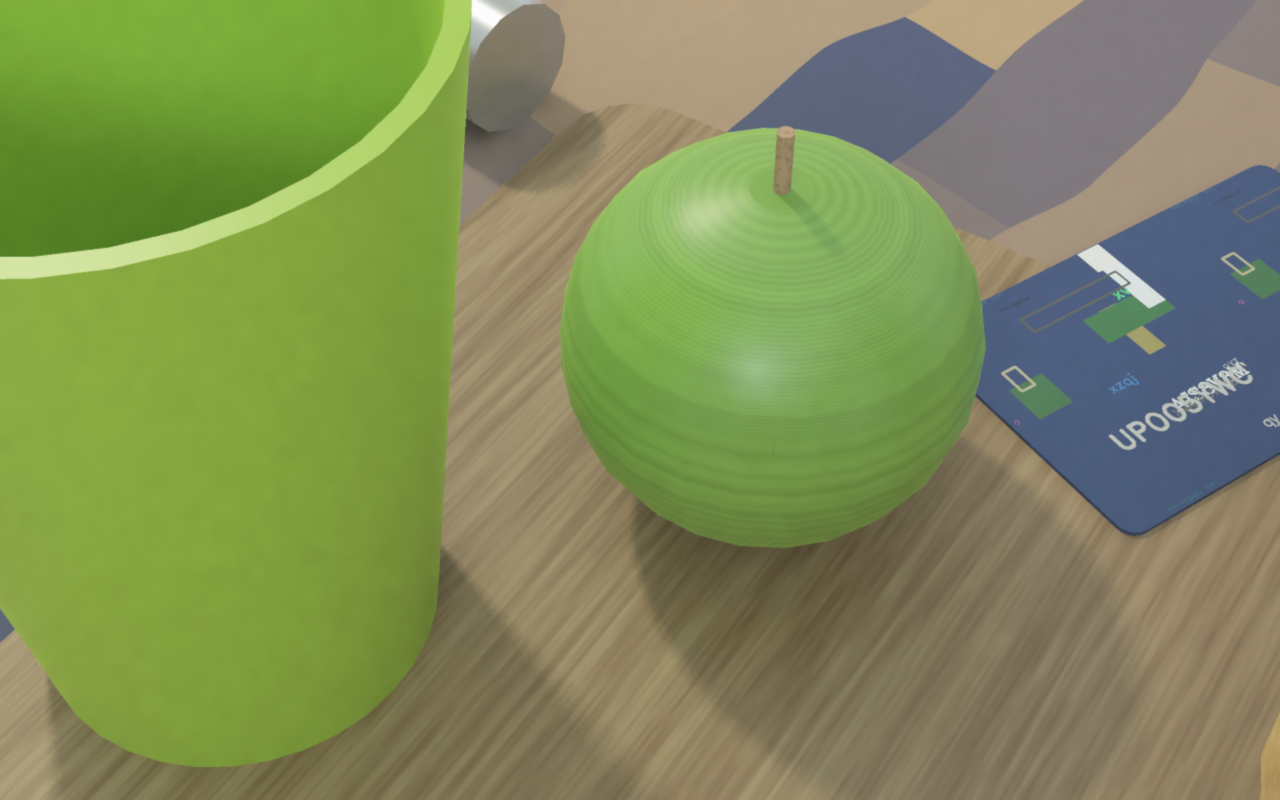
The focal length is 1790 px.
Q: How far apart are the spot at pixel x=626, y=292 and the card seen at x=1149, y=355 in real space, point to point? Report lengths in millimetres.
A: 108 millimeters
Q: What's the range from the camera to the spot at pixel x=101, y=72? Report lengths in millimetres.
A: 243 millimeters
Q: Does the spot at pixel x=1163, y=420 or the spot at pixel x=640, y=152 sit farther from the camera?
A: The spot at pixel x=640, y=152
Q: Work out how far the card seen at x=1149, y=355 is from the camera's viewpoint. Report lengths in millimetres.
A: 309 millimeters
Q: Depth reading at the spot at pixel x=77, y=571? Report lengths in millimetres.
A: 212 millimeters
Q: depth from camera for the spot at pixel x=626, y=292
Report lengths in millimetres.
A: 250 millimeters
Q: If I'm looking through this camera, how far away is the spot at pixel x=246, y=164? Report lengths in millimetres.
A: 255 millimeters
